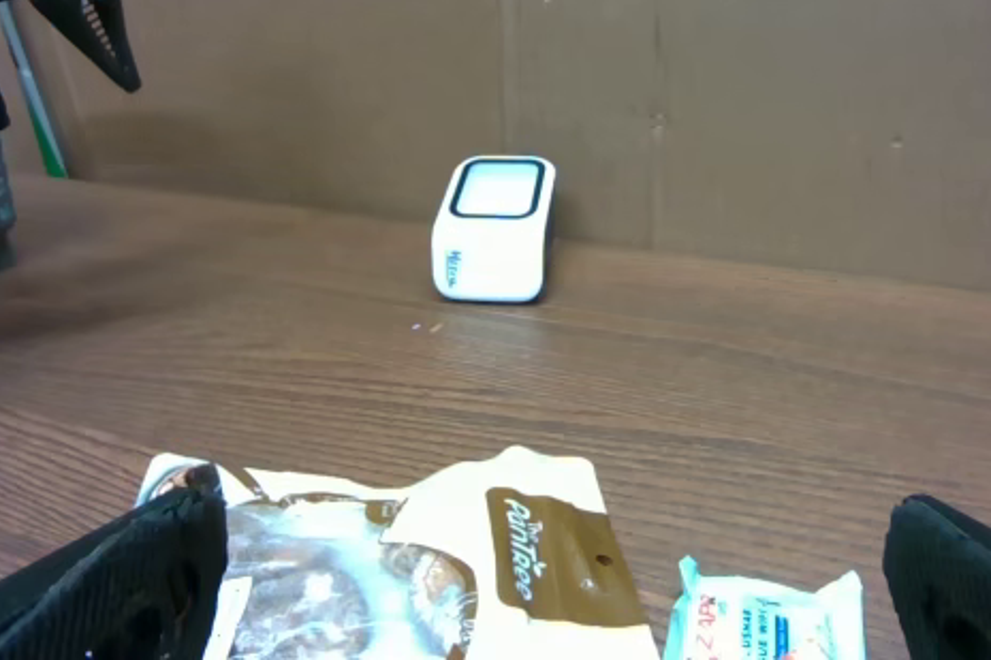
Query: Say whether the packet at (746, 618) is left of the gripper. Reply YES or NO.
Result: NO
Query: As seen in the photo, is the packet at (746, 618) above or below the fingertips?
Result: below
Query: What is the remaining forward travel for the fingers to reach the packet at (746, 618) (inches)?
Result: 4.4 inches
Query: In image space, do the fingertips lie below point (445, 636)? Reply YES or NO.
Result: NO
